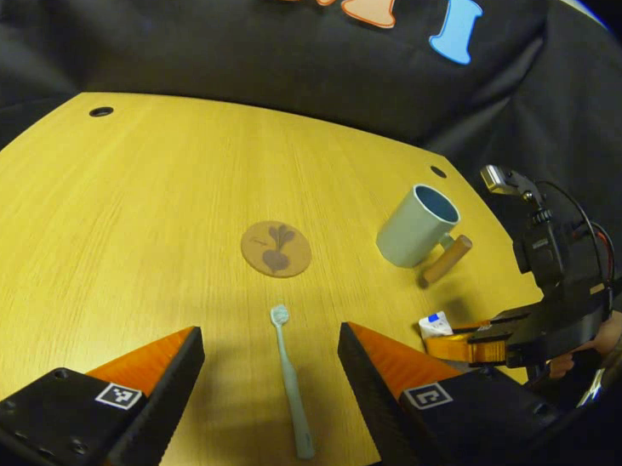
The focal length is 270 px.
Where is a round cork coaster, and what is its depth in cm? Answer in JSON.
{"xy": [276, 248], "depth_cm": 30.0}
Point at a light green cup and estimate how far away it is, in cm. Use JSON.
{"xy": [415, 230], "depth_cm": 28.8}
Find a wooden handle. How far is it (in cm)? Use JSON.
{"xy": [461, 247], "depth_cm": 24.1}
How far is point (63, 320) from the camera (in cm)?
16.6
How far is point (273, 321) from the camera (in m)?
0.227
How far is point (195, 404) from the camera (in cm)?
15.3
